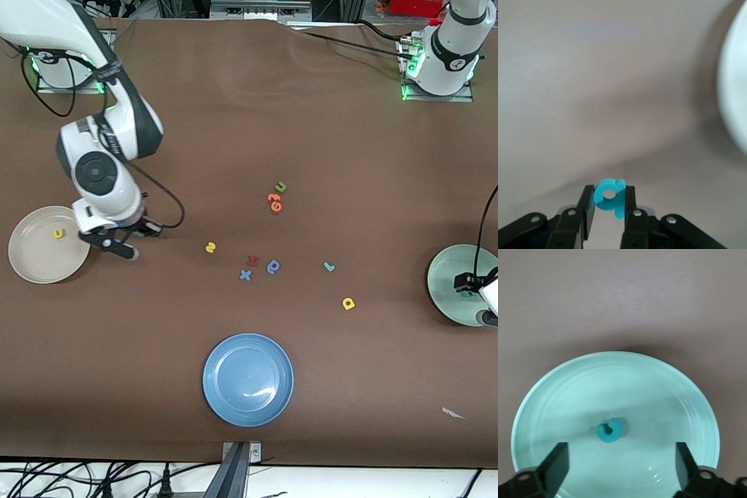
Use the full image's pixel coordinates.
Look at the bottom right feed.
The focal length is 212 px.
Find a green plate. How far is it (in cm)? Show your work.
Position in the image: (568, 400)
Opposite edges: (513, 424), (717, 424)
Size in the image = 717 - 513 = 204 px
Physical size ≈ 18.7 cm
Depth = focal length * physical size / size in the image = 212 * 18.7 / 204 = 19.4 cm
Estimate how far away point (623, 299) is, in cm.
19.9
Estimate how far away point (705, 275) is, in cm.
19.6
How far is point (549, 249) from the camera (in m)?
0.188
